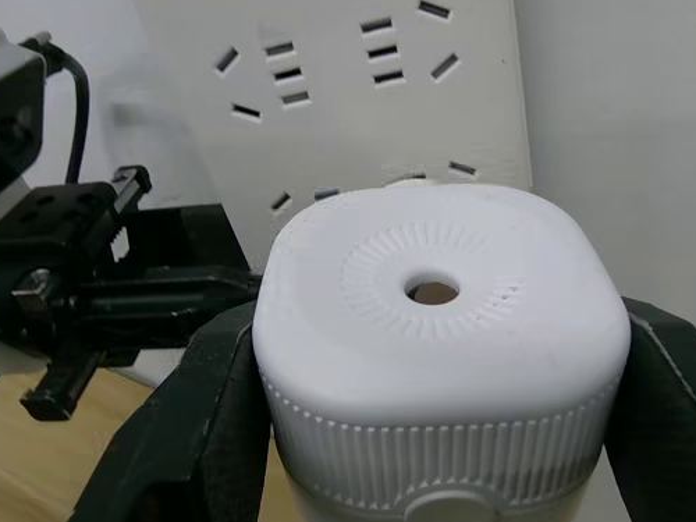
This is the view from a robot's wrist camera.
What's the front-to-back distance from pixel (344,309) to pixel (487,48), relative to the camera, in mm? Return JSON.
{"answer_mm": 54}
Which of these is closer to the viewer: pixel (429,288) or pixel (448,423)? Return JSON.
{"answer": "pixel (448,423)"}
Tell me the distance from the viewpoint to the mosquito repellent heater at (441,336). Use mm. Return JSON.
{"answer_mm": 73}
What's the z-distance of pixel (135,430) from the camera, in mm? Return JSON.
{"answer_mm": 65}
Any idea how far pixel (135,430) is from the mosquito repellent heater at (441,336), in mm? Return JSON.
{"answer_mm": 39}
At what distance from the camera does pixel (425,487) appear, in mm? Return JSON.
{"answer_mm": 71}
